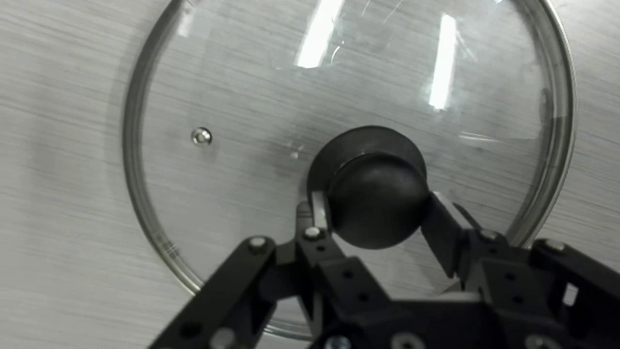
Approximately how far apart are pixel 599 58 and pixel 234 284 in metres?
0.241

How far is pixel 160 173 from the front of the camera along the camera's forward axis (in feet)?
0.681

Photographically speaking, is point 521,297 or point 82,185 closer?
point 521,297

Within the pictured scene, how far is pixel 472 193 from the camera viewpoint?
0.230 meters

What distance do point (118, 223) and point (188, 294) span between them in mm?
64

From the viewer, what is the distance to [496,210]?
234 millimetres

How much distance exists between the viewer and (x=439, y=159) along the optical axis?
22.2 cm

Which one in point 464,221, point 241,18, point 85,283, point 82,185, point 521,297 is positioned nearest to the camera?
point 521,297

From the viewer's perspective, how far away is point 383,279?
244 millimetres

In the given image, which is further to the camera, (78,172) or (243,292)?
(78,172)

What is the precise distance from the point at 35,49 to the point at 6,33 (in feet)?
0.047

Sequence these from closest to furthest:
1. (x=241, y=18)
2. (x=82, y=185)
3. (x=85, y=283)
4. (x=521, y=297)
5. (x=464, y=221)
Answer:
(x=521, y=297) → (x=464, y=221) → (x=241, y=18) → (x=82, y=185) → (x=85, y=283)

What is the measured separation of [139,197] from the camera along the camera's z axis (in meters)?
0.203

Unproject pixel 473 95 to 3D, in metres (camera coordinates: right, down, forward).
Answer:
(0.097, -0.048, 0.212)

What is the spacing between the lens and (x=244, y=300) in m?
0.095

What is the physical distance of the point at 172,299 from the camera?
0.774ft

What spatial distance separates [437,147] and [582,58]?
0.096m

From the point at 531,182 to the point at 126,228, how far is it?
256 millimetres

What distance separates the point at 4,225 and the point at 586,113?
1.169ft

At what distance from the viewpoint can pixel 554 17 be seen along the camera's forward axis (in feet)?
0.608

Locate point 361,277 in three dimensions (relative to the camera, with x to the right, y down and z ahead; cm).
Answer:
(1.3, 2.7, 9.6)

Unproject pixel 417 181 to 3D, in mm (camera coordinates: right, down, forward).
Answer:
(47, 2, 157)

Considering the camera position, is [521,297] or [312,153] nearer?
[521,297]
